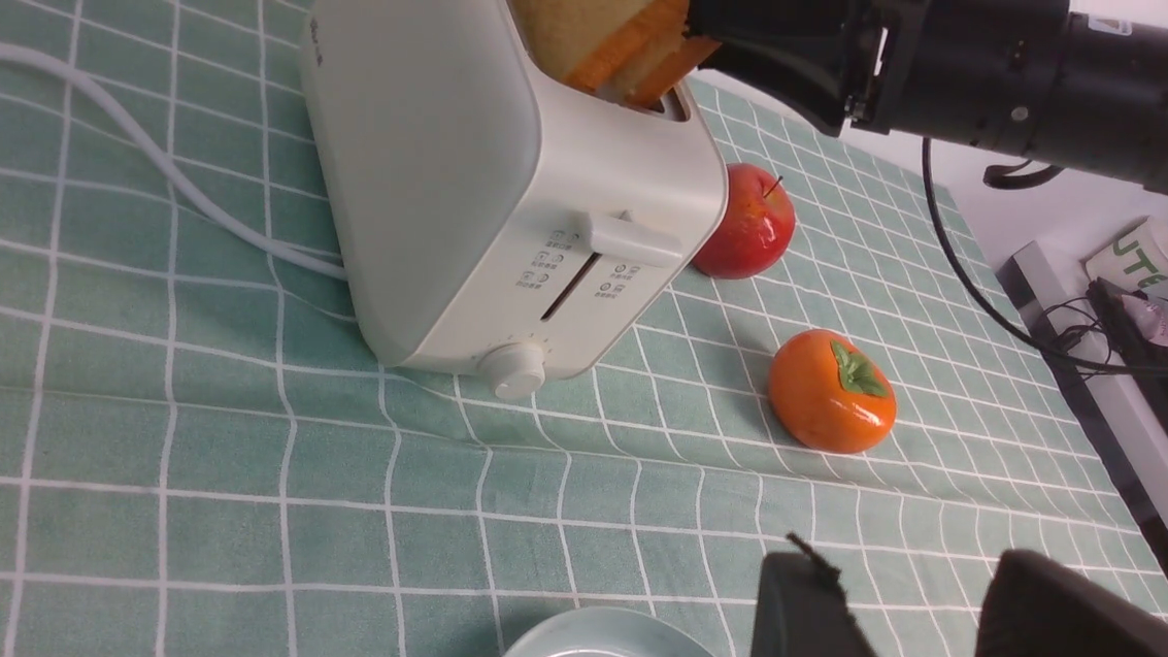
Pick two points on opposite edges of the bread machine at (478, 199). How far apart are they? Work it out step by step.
Physical size: about 18.6 cm
Edges: (330, 199), (725, 199)
Size in pixels = 725 - 330 = 395 px
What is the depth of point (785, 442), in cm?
64.2
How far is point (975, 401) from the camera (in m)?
0.88
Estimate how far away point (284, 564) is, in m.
0.37
